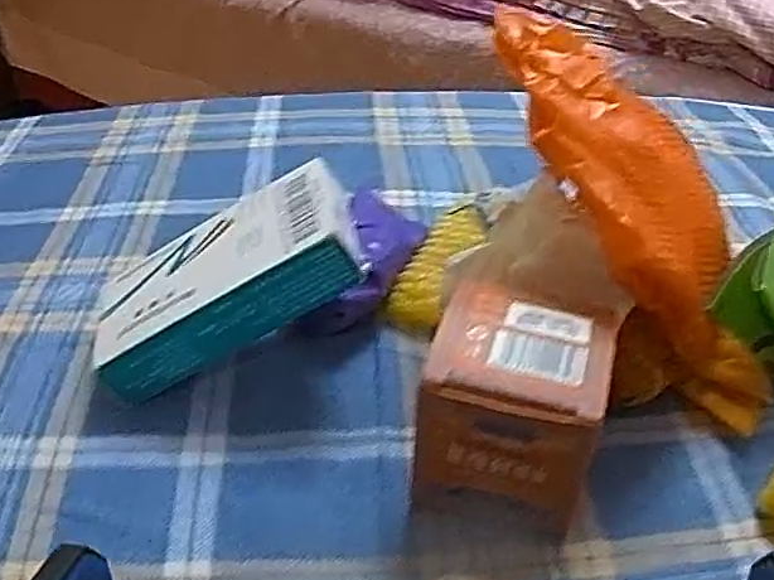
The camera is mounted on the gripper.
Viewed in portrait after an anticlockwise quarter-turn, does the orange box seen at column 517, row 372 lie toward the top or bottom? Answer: Top
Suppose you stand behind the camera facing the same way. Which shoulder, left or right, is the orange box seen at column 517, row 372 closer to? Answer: Right
